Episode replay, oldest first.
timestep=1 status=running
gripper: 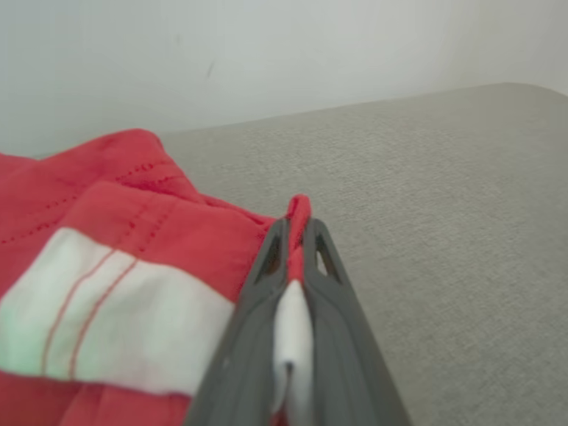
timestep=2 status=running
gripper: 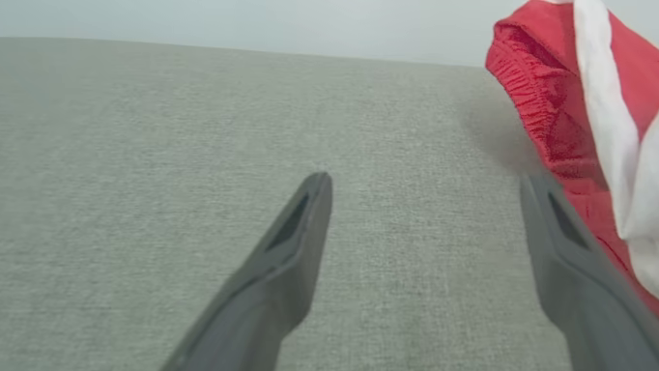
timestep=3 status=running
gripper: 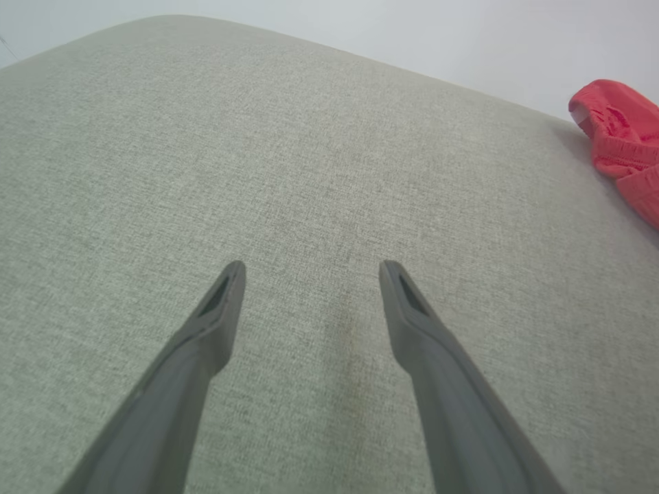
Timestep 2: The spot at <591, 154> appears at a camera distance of 0.214 meters.
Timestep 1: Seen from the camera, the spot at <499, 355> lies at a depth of 0.175 meters.
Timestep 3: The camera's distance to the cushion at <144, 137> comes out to 0.187 meters.
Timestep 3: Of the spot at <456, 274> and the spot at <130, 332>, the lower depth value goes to the spot at <130, 332>.
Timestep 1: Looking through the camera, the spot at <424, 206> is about 0.266 meters away.
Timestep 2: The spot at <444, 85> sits 0.345 meters from the camera.
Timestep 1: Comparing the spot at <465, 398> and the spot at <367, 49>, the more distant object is the spot at <367, 49>.
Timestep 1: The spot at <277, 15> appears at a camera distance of 0.419 meters.
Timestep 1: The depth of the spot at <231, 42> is 0.412 meters.
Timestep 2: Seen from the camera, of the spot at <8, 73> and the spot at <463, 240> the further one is the spot at <8, 73>.
